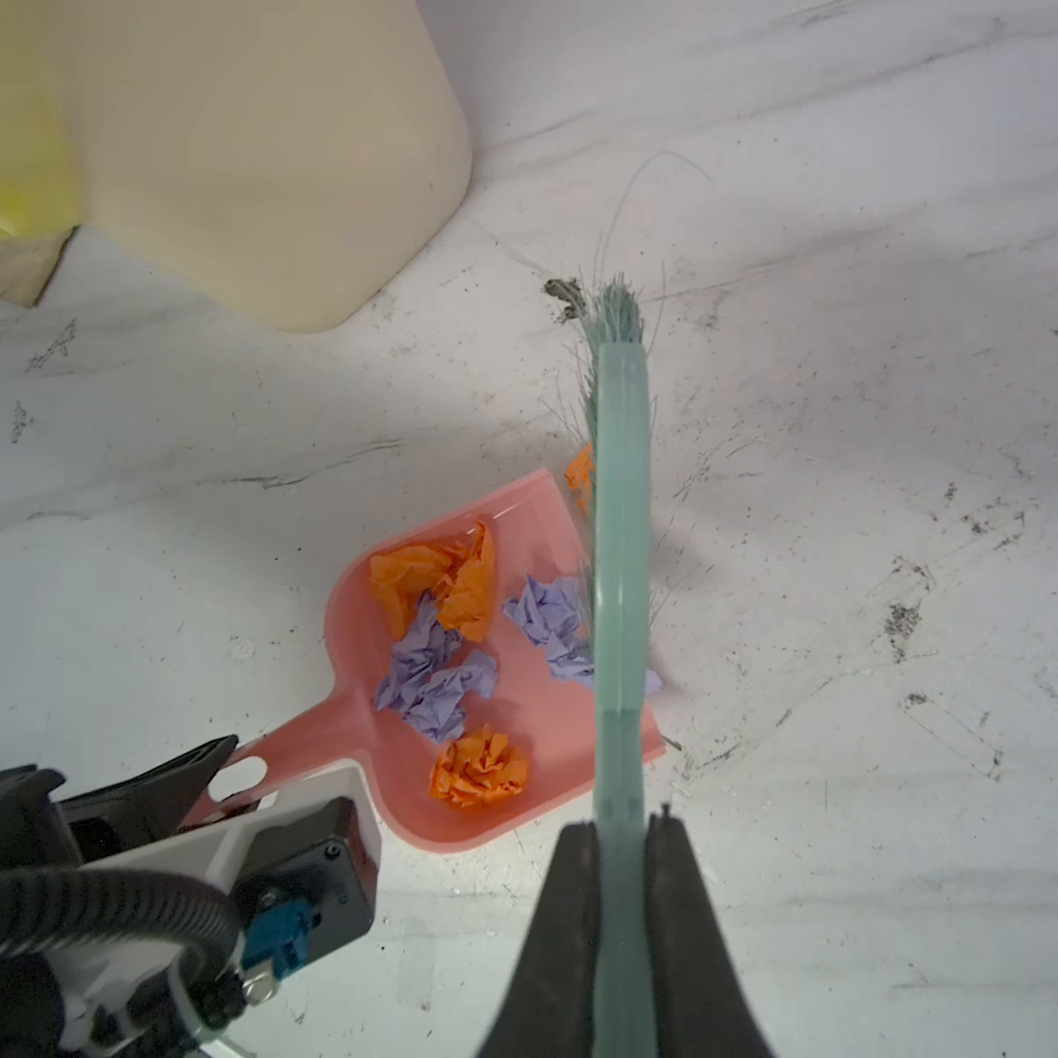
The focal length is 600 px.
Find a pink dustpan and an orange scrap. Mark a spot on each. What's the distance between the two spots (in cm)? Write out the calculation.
Pink dustpan: at (541, 711), depth ≈ 31.6 cm
Orange scrap: at (477, 769), depth ≈ 29.6 cm
Difference in the image plane ≈ 3.6 cm
Depth difference = 31.6 − 29.6 = 2.0 cm
Distance = √(difference in the image plane² + depth difference²) = √(3.6² + 2.0²) = 4.1 cm
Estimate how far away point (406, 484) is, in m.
0.36
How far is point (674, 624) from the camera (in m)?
0.32
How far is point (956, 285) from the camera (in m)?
0.33
